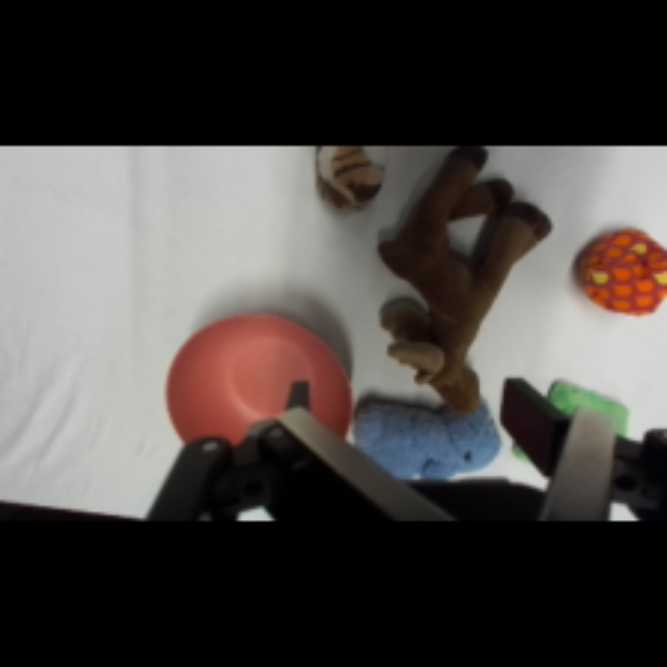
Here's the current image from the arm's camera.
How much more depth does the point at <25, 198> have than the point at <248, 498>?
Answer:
roughly 23.8 centimeters
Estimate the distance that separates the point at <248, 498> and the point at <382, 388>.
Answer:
roughly 29.3 centimeters
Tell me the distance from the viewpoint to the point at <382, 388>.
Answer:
roughly 38.3 centimeters
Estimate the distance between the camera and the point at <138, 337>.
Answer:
roughly 37.5 centimeters
